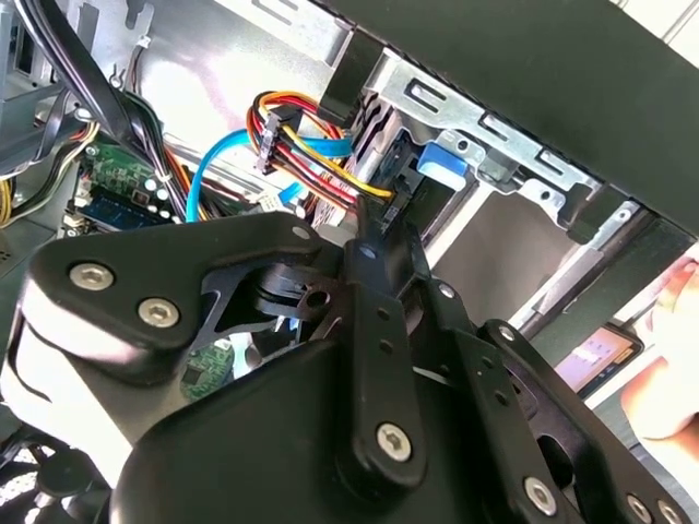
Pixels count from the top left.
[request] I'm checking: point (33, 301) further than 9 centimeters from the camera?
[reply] no
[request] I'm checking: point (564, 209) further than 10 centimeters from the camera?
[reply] yes
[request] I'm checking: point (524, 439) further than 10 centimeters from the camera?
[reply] no
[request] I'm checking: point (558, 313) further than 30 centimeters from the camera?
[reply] no
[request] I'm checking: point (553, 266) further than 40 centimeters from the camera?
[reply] no
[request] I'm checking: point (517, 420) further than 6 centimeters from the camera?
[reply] yes
